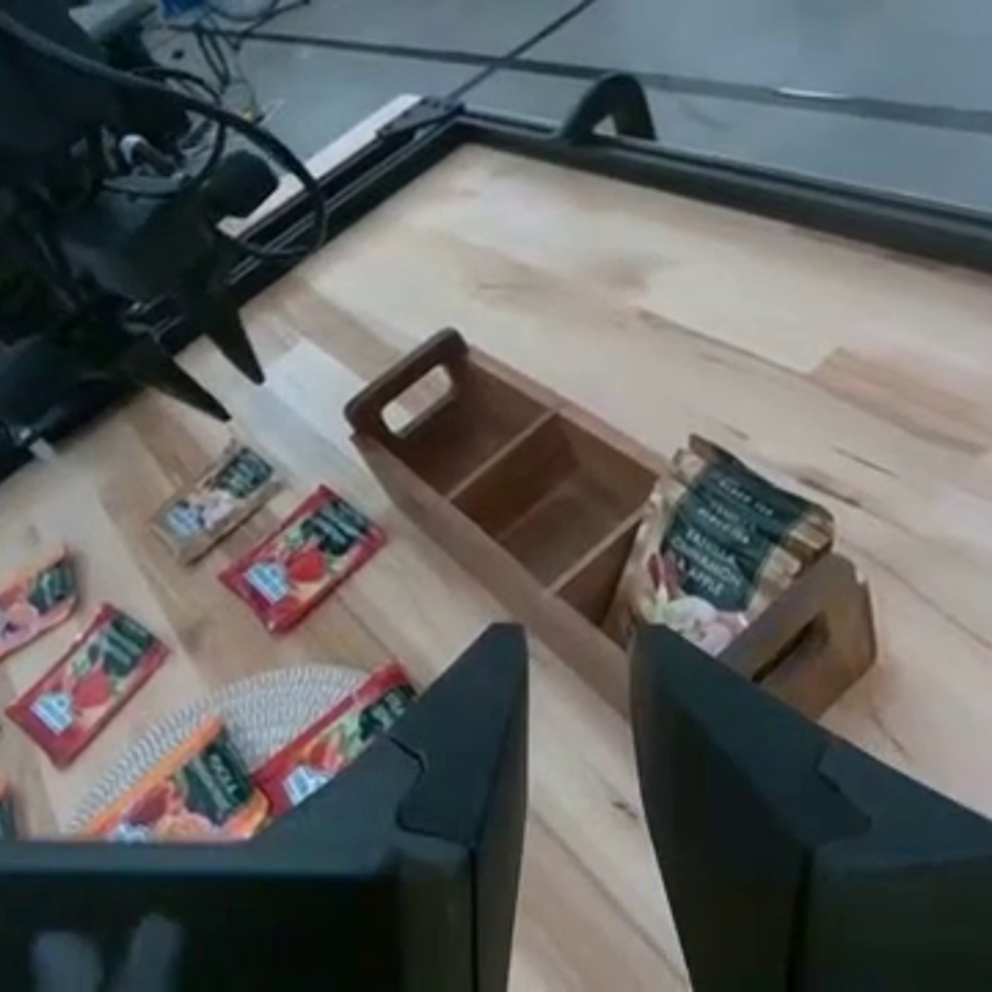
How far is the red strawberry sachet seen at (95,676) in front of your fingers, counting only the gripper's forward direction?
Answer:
30.6 cm
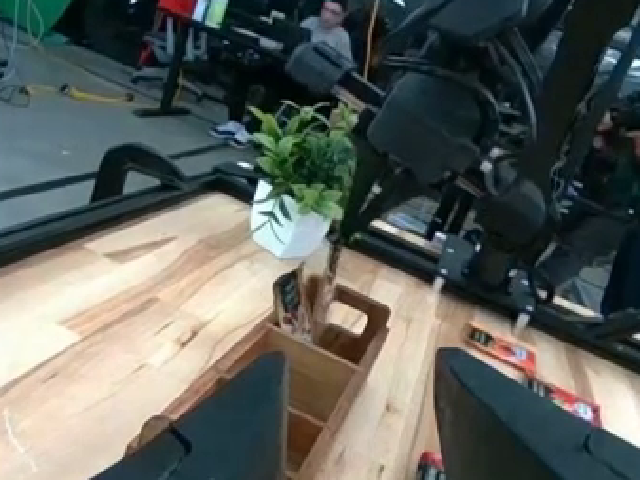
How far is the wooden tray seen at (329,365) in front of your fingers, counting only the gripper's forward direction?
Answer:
26.0 cm
